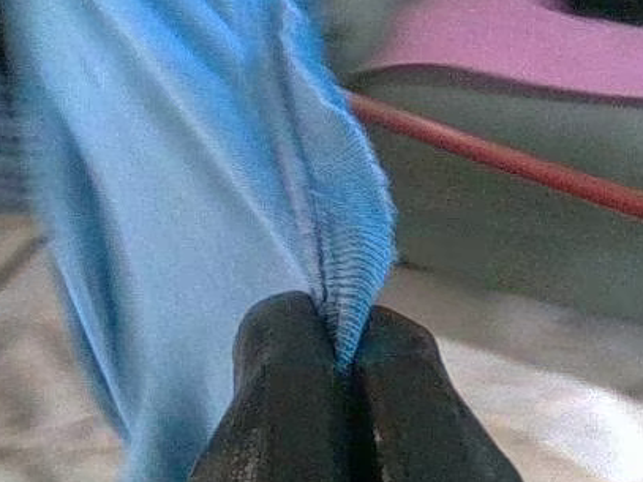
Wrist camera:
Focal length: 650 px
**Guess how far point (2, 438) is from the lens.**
96 centimetres

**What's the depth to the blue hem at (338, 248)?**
9 centimetres

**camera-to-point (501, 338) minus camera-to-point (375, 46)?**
14 centimetres

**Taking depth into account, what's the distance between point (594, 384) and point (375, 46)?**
57 centimetres

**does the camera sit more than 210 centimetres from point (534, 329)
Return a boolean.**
False

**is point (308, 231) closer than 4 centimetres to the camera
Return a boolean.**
False

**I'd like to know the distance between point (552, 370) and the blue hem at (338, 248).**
95 centimetres

